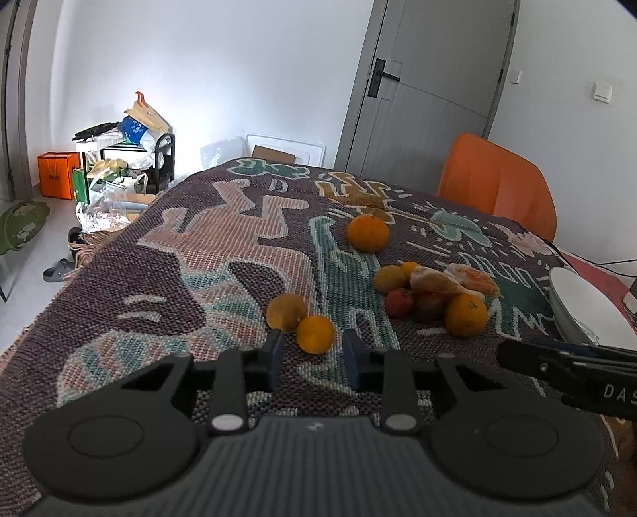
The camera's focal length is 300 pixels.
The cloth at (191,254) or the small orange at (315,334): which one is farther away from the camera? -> The cloth.
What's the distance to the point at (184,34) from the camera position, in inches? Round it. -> Looks like 47 in.
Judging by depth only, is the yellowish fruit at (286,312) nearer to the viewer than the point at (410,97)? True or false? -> True.
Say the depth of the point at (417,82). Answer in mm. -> About 1366 mm from the camera.
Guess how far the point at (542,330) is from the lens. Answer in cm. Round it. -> Depth: 25 cm.
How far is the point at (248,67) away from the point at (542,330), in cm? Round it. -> I'd say 172 cm.
